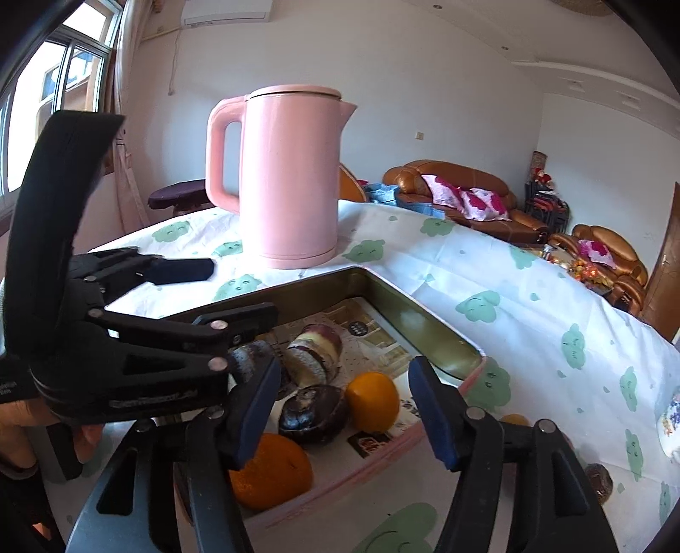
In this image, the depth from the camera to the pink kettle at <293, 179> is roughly 11 inches.
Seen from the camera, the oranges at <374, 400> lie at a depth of 6 inches.
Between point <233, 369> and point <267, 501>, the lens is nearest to point <267, 501>.
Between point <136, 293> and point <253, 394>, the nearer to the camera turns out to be point <253, 394>.
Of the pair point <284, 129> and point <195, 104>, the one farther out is point <195, 104>.
